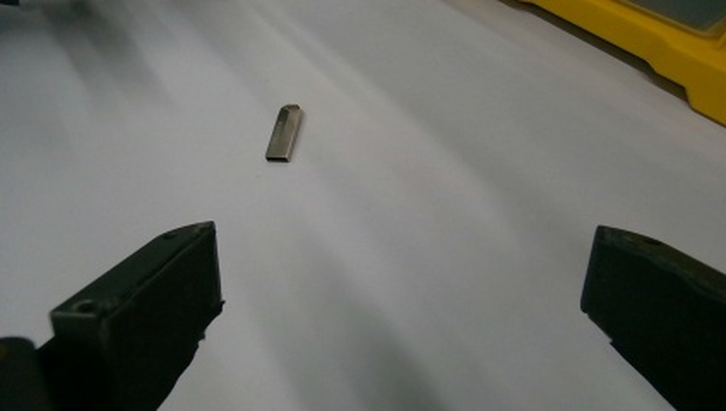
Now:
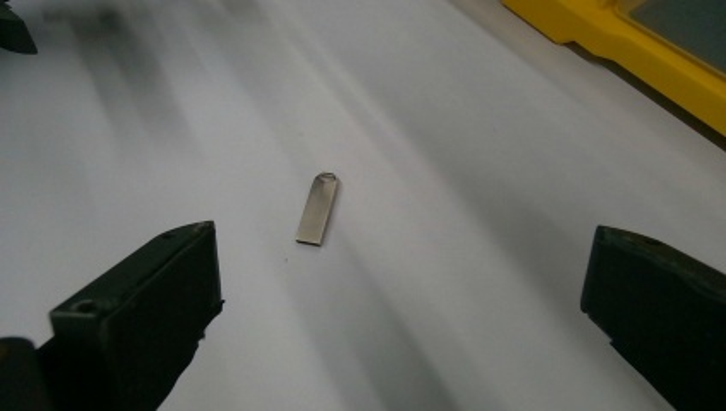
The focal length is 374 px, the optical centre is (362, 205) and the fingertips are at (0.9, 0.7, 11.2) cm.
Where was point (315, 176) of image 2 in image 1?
[280, 107]
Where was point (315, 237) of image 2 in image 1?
[283, 152]
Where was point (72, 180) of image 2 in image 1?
[51, 135]
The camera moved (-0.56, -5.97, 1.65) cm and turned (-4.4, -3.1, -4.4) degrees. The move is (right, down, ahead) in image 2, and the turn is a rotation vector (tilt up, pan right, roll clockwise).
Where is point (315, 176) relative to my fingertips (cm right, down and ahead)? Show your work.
Same point in image 1: (280, 107)
Lens distortion: small
With the camera's turn undone = (280, 107) rotated by (4.4, 3.1, 4.4) degrees = (308, 71)
Disparity in y = 71 - 176 = -105 px
Pixels from centre = 71 - 205 = -134 px
Depth = (focal length · move down - pixels from centre · move ahead) / disparity = (374 · (-5.97) - (-134) · 1.65) / (-105) = (-2232.78 - (-221.1)) / (-105) = -2011.68 / (-105) = 19.2 cm
Right of the camera = (x - centre x) · depth / focal length = (315 - 362) · 19.2 / 374 = -2.4 cm
Down from the camera = (y - centre y) · depth / focal length = (176 - 205) · 19.2 / 374 = -1.5 cm
Offset = (right, down, depth) - fingertips = (-2.4, -1.5, 19.2) - (0.9, 0.7, 11.2) = (-3.3, -2.2, 8.0) cm
Is that point where the fingertips would close? no
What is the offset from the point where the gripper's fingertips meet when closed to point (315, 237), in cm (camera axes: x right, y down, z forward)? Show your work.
Same point in image 1: (283, 152)
Lens distortion: small
With the camera's turn undone = (283, 152) rotated by (4.4, 3.1, 4.4) degrees = (308, 118)
Disparity in y = 118 - 237 = -119 px
Pixels from centre = 118 - 205 = -87 px
Depth = (focal length · move down - pixels from centre · move ahead) / disparity = (374 · (-5.97) - (-87) · 1.65) / (-119) = (-2232.78 - (-143.55)) / (-119) = -2089.23 / (-119) = 17.6 cm
Right of the camera = (x - centre x) · depth / focal length = (315 - 362) · 17.6 / 374 = -2.2 cm
Down from the camera = (y - centre y) · depth / focal length = (237 - 205) · 17.6 / 374 = 1.5 cm
Offset = (right, down, depth) - fingertips = (-2.2, 1.5, 17.6) - (0.9, 0.7, 11.2) = (-3.1, 0.8, 6.4) cm
Is that point where the fingertips would close? no
